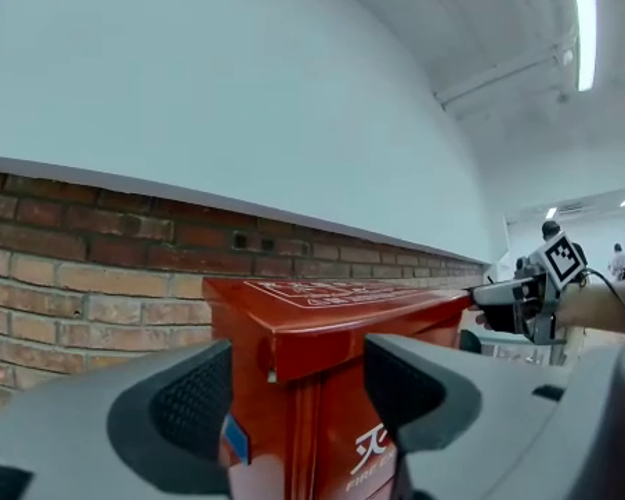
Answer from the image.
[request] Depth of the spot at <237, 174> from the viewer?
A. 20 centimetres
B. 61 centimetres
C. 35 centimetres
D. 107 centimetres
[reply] C.
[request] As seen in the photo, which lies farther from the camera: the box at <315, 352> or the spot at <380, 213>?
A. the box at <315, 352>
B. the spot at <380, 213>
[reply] B.
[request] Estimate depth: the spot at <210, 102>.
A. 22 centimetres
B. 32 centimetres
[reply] B.
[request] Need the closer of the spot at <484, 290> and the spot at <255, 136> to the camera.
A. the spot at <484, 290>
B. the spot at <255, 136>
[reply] A.
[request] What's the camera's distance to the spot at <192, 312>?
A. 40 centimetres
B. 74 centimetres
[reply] A.
